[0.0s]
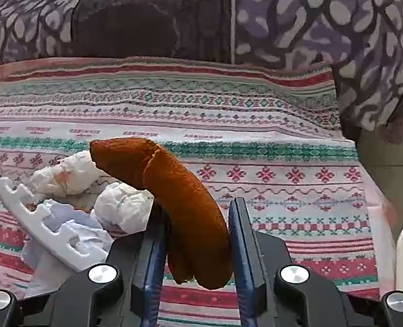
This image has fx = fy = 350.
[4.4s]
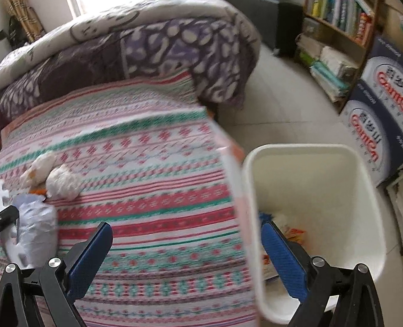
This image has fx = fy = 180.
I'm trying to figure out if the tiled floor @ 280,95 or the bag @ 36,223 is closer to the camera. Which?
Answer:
the bag
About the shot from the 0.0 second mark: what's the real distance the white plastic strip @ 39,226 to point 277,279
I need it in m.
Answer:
0.210 meters
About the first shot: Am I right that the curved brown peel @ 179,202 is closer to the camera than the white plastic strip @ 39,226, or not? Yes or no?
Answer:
yes
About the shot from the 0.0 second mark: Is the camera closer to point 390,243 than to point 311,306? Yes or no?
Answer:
no
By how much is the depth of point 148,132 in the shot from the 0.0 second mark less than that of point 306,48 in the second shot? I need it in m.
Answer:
0.364 meters
